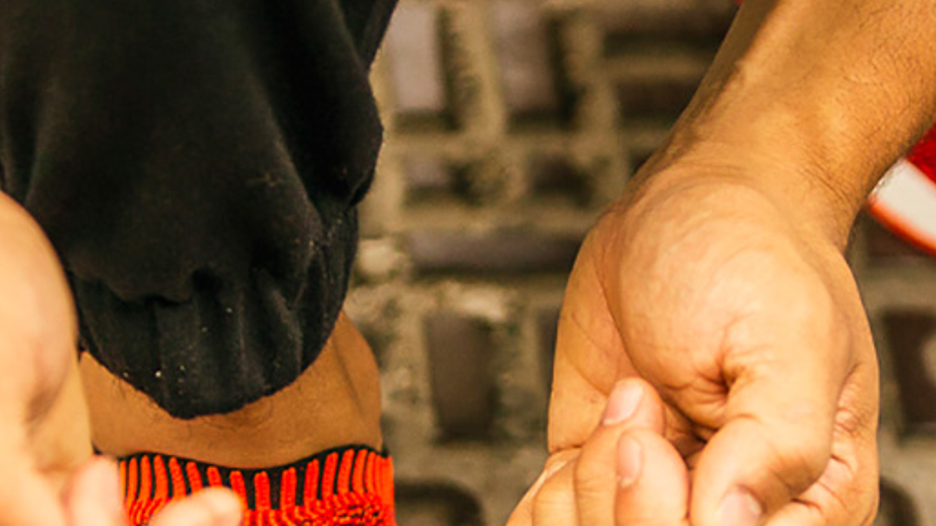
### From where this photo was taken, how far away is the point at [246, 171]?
55.8 cm

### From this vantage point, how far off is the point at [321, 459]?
66.7 cm

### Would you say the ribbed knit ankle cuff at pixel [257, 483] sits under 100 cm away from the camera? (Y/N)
Y

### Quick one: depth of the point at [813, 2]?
61.4 cm

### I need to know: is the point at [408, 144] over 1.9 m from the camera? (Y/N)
N

